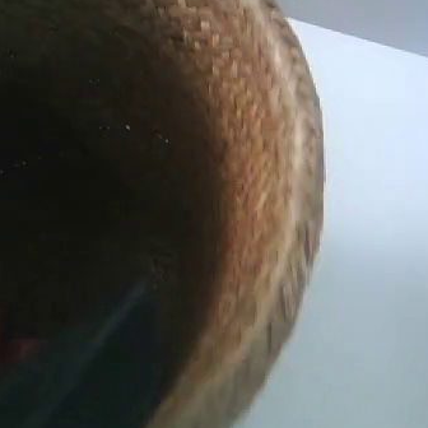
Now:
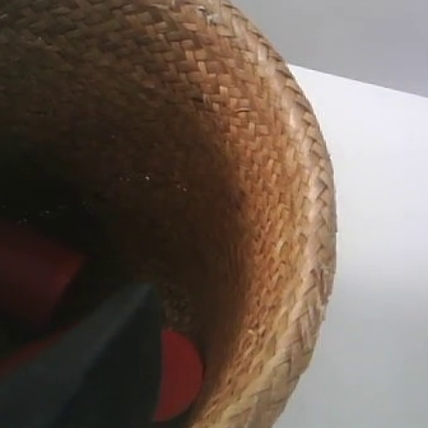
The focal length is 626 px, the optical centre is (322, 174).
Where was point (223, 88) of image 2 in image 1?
[204, 24]
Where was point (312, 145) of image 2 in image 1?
[299, 85]
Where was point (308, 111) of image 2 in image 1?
[295, 46]
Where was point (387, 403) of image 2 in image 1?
[373, 370]
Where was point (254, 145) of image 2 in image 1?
[237, 88]
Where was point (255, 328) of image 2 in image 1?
[235, 290]
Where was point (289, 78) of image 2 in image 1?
[275, 9]
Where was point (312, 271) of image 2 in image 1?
[297, 229]
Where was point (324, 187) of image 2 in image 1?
[310, 132]
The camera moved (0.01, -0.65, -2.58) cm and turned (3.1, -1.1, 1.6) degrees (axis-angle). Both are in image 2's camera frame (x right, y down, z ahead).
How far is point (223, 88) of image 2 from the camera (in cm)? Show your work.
Same point in image 1: (204, 24)
Lens distortion: small
Without the rotation = (204, 24) rotated by (-3.1, 1.1, -1.6) degrees = (214, 63)
Shift in y = 63 − 88 = -25 px
Pixels from centre = 63 − 174 = -111 px
Depth = (focal length × move down − pixels from centre × move ahead) ÷ shift = (626 × (-0.65) − (-111) × (-2.58)) ÷ (-25) = (-406.9 − 286.38) ÷ (-25) = -693.28 ÷ (-25) = 27.7 cm
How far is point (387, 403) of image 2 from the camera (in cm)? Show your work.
Same point in image 1: (373, 370)
Lens distortion: small
Without the rotation = (373, 370) rotated by (-3.1, 1.1, -1.6) degrees = (392, 407)
Shift in x = 392 − 387 = 5 px, too small to triangulate
Estimated depth ≈ 44.4 cm
